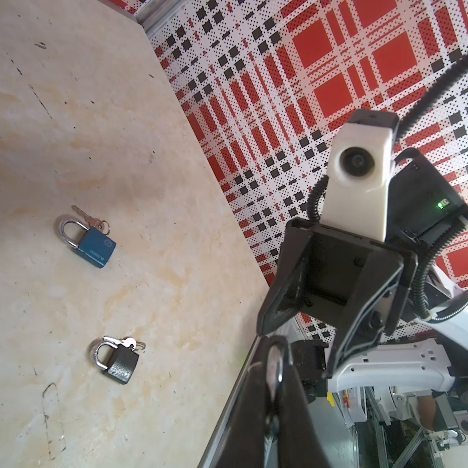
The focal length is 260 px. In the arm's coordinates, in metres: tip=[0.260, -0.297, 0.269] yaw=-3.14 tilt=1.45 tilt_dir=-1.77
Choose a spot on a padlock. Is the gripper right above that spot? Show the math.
Padlock: pixel (95, 247)
Where the gripper would land: left of the image
Error right in the image ≈ -0.012 m (measured in the arm's xy plane; from this camera angle, the point appears right of the landing spot)
Error up in the image ≈ 0.191 m
Image right, in the arm's axes = (cos(yaw), sin(yaw)) = (cos(-3.14), sin(-3.14)) = (-1.000, -0.002)
Image up, in the arm's axes = (-sin(yaw), cos(yaw)) = (0.002, -1.000)
Move = error right * image right + error up * image up = -0.012 * (-1.000, -0.002) + 0.191 * (0.002, -1.000) = (0.012, -0.191) m
Target = tip + move = (0.260, -0.297) + (0.012, -0.191) = (0.272, -0.488) m
Distance to move = sqrt(0.012^2 + (-0.191)^2) = 0.191 m
Lined up (within 0.02 m)? 0.191 >= 0.02, so no
